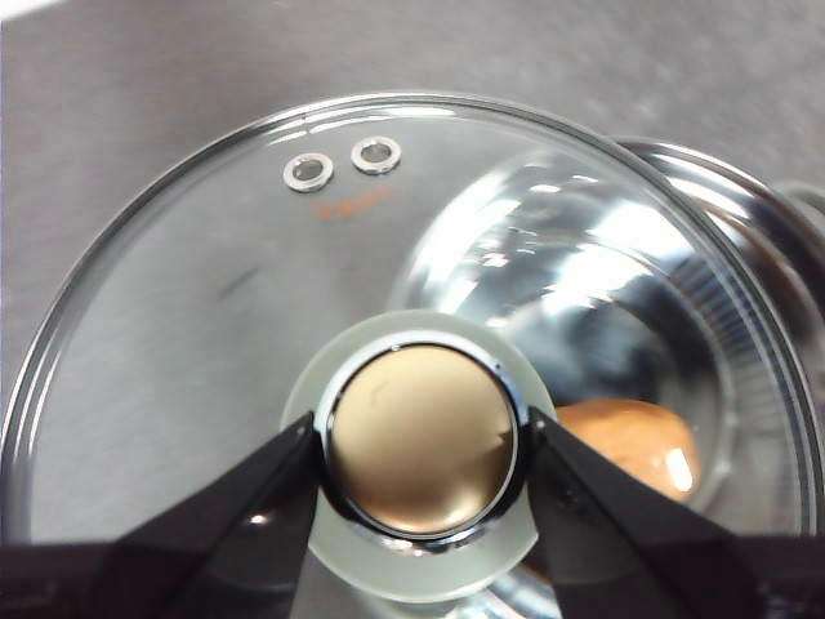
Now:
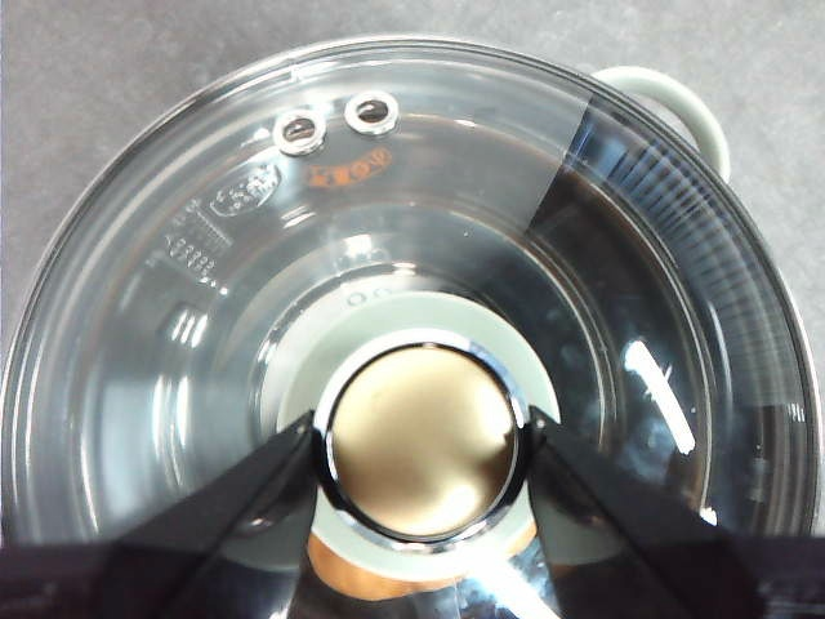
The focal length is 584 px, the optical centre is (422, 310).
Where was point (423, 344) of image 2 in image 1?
moved
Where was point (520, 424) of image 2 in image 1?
moved
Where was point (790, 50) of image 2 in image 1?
out of view
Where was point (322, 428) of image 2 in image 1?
moved
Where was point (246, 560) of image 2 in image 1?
on the gripper
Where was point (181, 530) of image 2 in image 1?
on the gripper
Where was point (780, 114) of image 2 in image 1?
out of view
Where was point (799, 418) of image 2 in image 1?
out of view
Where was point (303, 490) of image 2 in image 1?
on the gripper
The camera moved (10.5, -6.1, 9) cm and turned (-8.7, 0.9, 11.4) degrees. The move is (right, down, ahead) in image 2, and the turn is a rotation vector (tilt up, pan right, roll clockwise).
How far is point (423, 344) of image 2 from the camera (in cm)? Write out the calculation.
Match in image 1: it moved, so can't triangulate
Depth by eye ≈ 11.9 cm
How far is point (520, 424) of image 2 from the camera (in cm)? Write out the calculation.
Match in image 1: it moved, so can't triangulate
Depth by eye ≈ 11.7 cm
